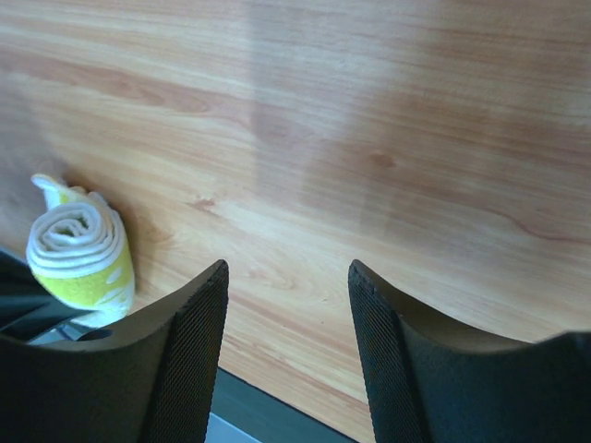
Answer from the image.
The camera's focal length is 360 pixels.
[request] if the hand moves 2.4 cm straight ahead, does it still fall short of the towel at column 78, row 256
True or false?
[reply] True
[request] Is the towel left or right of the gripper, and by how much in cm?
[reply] left by 14.2
